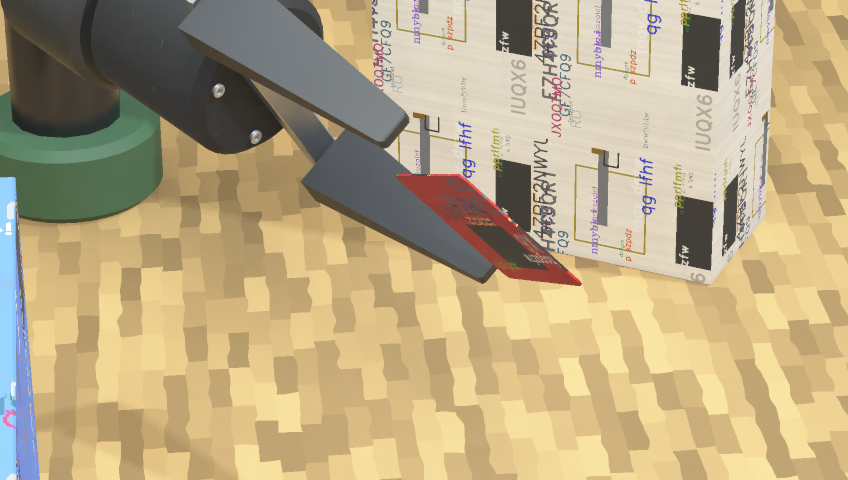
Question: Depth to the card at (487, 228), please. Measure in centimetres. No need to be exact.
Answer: 101 cm

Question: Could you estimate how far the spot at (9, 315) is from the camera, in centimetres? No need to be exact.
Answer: 85 cm

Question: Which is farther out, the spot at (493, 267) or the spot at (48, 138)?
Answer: The spot at (48, 138)

